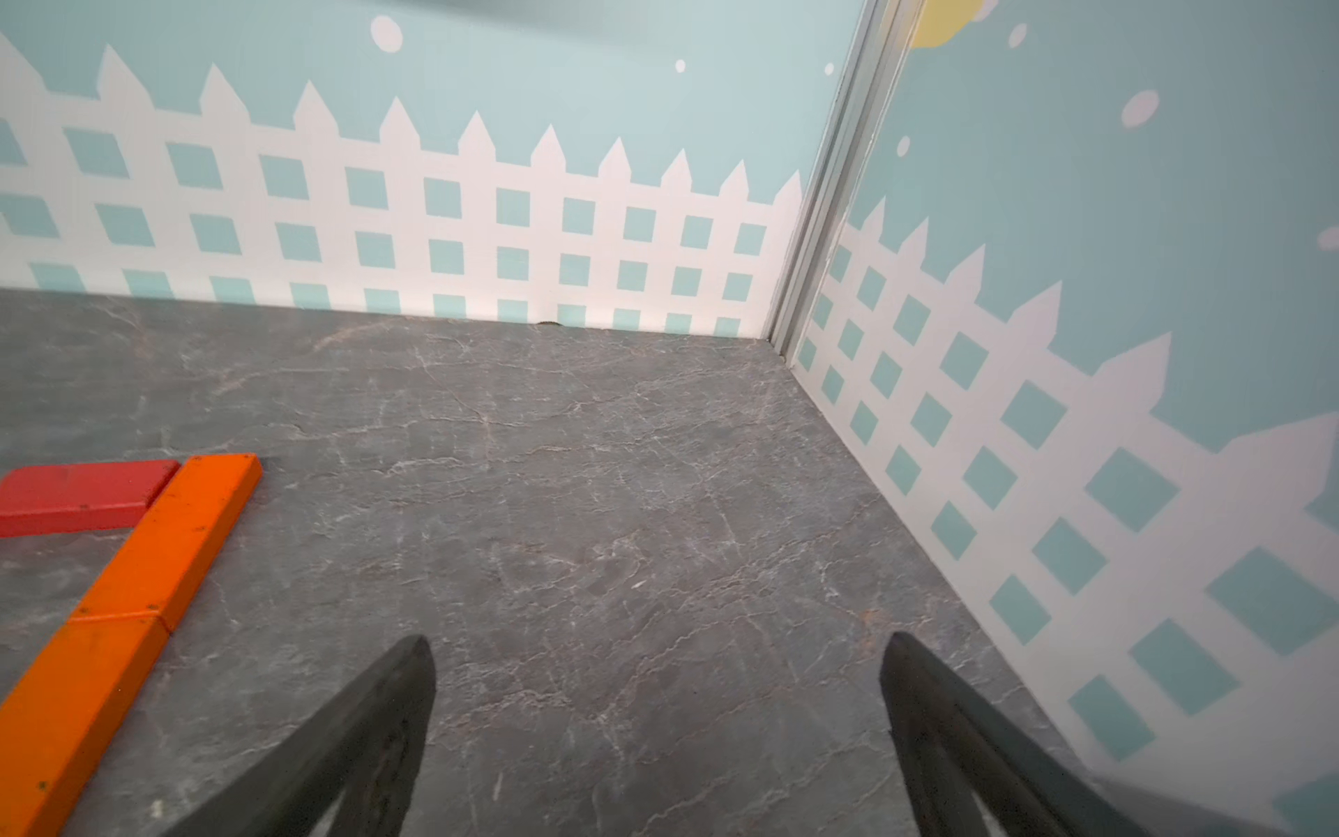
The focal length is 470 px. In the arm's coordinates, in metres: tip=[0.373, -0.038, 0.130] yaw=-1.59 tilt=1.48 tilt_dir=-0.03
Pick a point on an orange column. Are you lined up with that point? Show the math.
Orange column: pixel (180, 536)
Spot straight below the gripper: below the picture
Gap right in the picture ~ -0.202 m
Gap up in the picture ~ 0.091 m
Picture right, in the arm's axes = (cos(yaw), sin(yaw)) = (cos(-1.59), sin(-1.59)) = (-0.019, -1.000)
Picture up, in the arm's axes = (-sin(yaw), cos(yaw)) = (1.000, -0.019)
Move = gap right * picture right + gap up * picture up = -0.202 * (-0.019, -1.000) + 0.091 * (1.000, -0.019) = (0.095, 0.200) m
New position = tip + move = (0.373, -0.038) + (0.095, 0.200) = (0.468, 0.162) m
Length of the move = sqrt(0.095**2 + 0.200**2) = 0.221 m
Lined up (within 0.02 m)? 0.221 >= 0.02, so no
